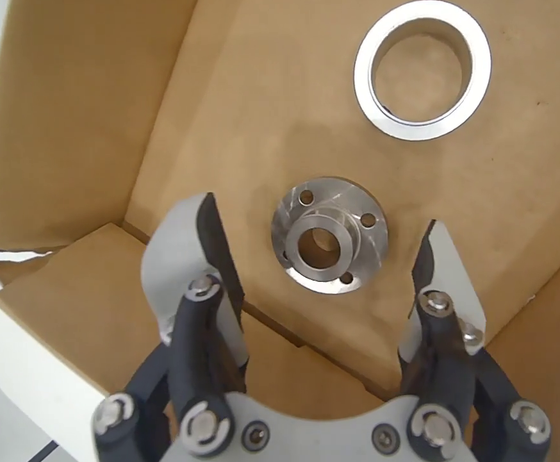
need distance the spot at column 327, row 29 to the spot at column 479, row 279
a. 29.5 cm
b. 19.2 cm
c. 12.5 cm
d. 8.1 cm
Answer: c. 12.5 cm
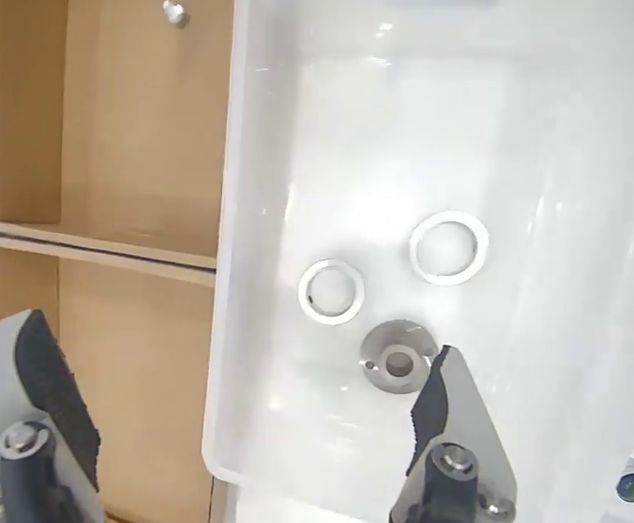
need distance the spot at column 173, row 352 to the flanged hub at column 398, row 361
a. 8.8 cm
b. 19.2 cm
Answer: b. 19.2 cm
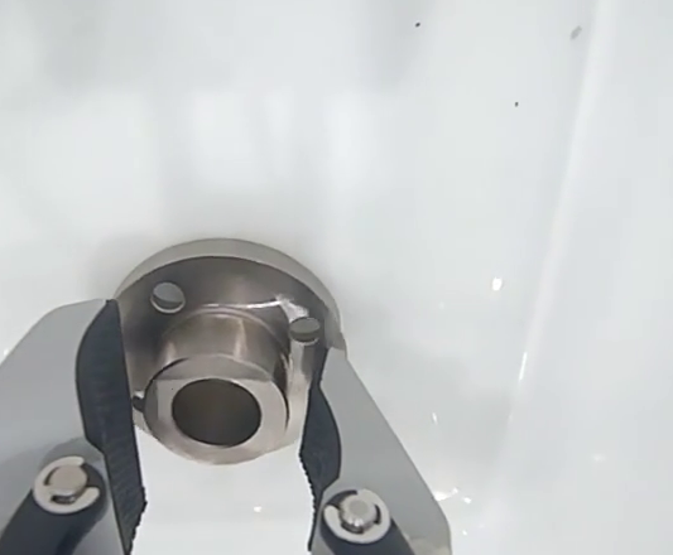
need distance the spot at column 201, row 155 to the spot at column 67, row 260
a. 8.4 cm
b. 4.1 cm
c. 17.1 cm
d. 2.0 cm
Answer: b. 4.1 cm
